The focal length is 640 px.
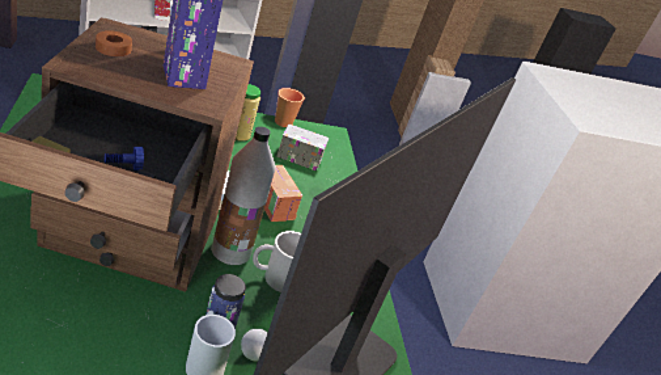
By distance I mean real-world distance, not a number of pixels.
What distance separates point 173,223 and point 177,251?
13.2 centimetres

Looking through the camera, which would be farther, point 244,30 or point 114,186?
point 244,30

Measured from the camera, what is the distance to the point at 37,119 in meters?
0.973

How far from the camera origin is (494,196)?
2.482 meters

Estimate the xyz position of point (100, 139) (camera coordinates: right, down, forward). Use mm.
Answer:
(-389, -81, 1051)

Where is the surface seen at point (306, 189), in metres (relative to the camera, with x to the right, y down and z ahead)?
(-0.061, 0.005, 1.648)

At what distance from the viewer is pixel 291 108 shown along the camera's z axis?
71.71 inches

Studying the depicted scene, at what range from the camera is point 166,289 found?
1.241 meters

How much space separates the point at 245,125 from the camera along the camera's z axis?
5.599 ft

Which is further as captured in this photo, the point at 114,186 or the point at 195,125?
the point at 195,125

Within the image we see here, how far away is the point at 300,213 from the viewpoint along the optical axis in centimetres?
156.1

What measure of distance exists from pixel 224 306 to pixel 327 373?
0.229m

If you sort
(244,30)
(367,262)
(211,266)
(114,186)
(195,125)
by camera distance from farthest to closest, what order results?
(244,30) > (211,266) > (195,125) > (367,262) > (114,186)

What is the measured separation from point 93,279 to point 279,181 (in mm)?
495

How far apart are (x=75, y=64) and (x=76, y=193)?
289mm

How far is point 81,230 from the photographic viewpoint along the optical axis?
1097 millimetres

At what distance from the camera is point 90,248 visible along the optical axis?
1199mm
